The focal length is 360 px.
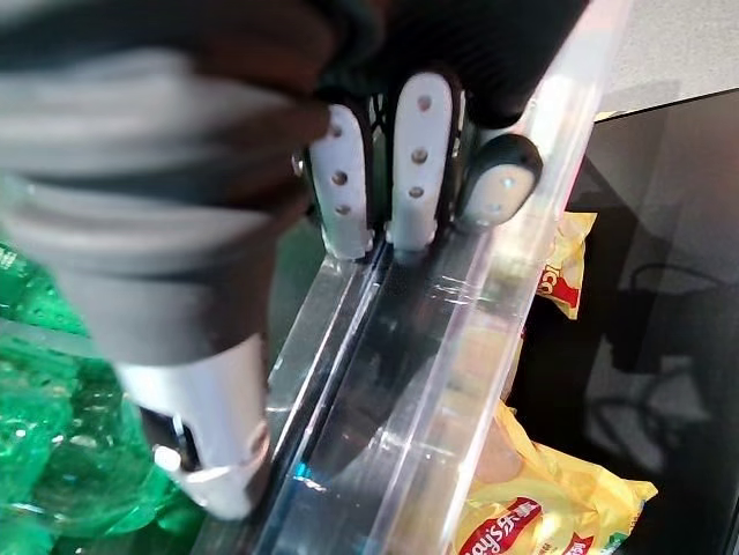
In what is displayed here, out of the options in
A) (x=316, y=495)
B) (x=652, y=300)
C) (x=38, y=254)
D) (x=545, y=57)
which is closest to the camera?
(x=38, y=254)

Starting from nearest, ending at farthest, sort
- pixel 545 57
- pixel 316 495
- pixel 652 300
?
pixel 545 57
pixel 316 495
pixel 652 300

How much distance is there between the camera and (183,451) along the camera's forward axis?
75 mm

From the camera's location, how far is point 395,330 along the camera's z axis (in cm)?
12.2

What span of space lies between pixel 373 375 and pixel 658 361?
0.374 metres

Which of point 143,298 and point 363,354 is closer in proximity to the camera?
point 143,298

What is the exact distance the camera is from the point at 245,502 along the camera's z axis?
3.53 inches

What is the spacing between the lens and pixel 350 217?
0.112 metres

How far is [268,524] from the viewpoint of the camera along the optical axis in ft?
0.363

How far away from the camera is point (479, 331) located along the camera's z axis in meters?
0.122

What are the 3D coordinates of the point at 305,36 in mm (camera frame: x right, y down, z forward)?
(-6, -34, 49)

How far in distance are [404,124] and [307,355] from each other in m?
0.076

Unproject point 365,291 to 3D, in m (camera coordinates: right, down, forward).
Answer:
(0.005, -0.001, 0.125)

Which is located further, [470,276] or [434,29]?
[470,276]

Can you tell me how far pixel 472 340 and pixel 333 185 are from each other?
6.8 centimetres

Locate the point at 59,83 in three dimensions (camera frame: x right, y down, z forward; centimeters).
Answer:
(-3.2, -2.3, 3.9)

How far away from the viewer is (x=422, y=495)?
0.369ft

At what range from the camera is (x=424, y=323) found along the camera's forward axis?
12.2cm

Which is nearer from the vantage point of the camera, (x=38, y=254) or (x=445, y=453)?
(x=38, y=254)

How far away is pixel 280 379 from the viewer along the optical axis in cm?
12.1

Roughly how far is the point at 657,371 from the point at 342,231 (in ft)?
1.274

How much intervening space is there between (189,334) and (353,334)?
6.8 cm

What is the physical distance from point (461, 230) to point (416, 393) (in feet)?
0.186
